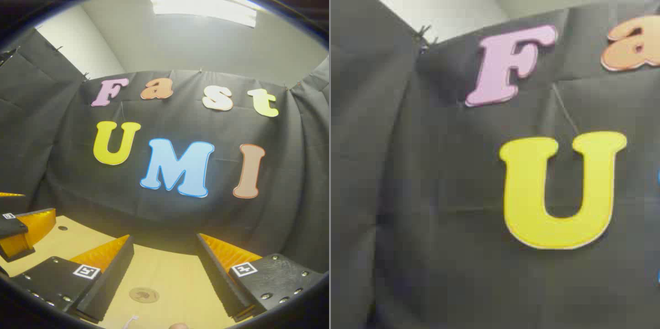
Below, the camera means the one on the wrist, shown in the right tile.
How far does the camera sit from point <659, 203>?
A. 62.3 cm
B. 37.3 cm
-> A
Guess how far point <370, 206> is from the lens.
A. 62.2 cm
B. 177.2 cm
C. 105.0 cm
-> C
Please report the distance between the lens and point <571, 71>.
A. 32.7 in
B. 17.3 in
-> A
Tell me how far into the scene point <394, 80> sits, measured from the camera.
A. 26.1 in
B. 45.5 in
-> B
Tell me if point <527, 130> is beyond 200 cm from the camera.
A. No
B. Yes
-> A
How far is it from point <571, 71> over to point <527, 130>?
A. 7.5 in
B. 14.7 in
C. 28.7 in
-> A
